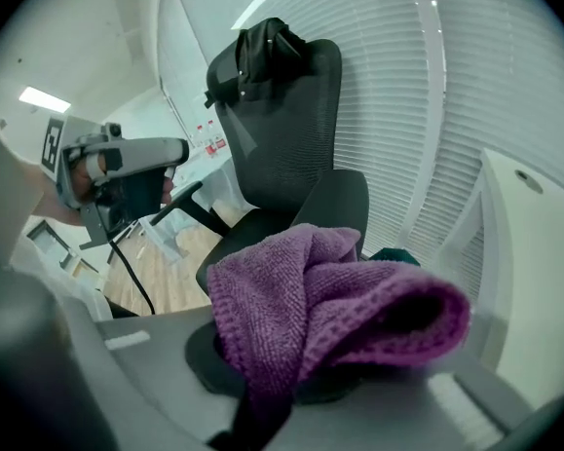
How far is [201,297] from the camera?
106.6 cm

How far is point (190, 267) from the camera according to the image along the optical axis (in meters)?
1.32

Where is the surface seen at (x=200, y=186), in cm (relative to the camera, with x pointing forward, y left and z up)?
(53.7, 32.8, 15.3)

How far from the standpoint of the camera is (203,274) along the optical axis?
53.9 centimetres

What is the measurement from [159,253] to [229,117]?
2.06 m

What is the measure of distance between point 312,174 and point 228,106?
1.445 ft

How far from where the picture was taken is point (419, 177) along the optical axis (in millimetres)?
319

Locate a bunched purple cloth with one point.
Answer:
(309, 297)

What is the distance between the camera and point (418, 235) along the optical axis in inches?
16.88

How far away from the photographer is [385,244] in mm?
603

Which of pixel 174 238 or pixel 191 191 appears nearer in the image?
pixel 191 191

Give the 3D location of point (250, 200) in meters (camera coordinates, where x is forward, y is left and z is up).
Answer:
(0.705, 0.153, 0.123)

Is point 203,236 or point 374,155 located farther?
point 203,236

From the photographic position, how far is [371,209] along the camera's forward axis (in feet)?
1.79

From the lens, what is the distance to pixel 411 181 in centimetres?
34.8

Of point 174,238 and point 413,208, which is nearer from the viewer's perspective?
point 413,208

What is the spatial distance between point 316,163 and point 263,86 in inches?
11.03

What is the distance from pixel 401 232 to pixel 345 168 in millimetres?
343
